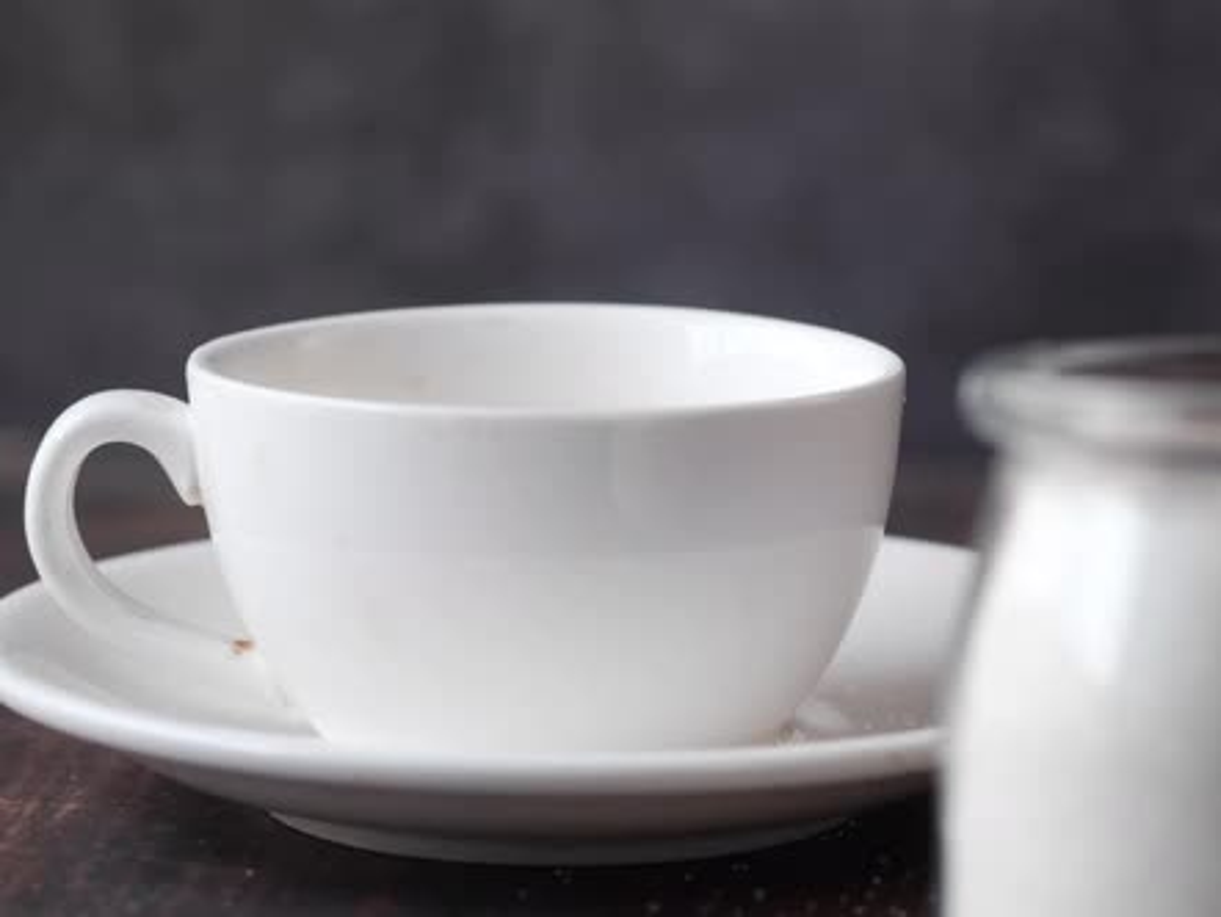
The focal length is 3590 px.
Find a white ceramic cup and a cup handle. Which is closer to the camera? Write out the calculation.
White ceramic cup: at (515, 520), depth: about 43.5 cm
Cup handle: at (73, 553), depth: about 48.7 cm
Comparison: 43.5 < 48.7
Closer to the camera: white ceramic cup
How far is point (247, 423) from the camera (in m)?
0.446
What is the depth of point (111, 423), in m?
0.476
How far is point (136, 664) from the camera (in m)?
0.498
